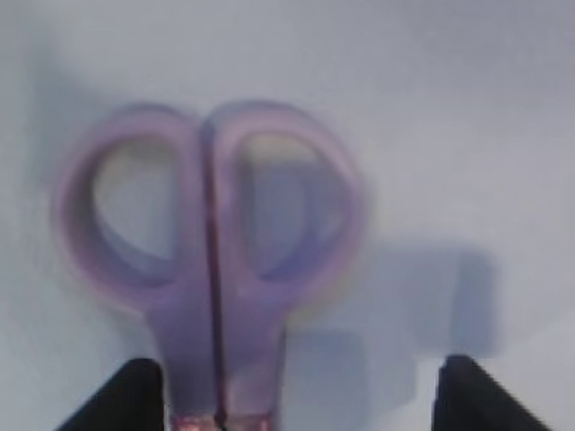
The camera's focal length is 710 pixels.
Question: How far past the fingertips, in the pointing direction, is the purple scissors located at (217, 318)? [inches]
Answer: 0.2 in

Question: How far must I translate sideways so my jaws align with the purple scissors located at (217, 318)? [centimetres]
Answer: Left by 1.4 cm

